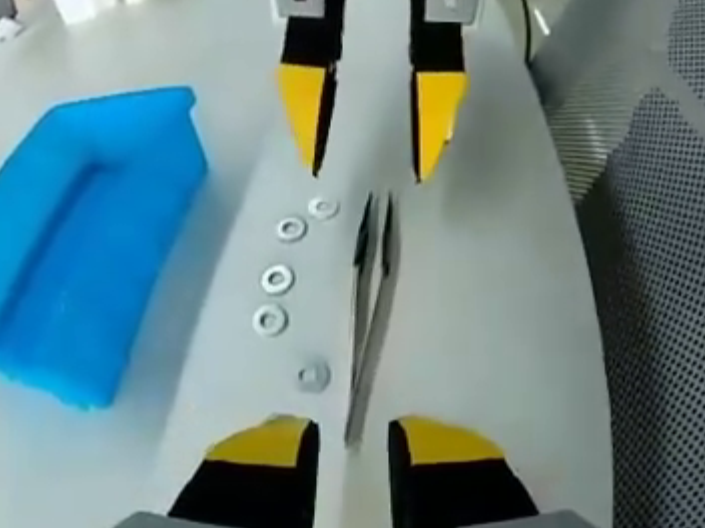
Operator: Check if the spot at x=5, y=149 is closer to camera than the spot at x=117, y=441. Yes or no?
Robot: No
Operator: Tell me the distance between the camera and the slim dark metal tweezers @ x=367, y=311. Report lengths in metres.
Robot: 0.176 metres
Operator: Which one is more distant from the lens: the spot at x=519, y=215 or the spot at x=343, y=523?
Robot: The spot at x=519, y=215
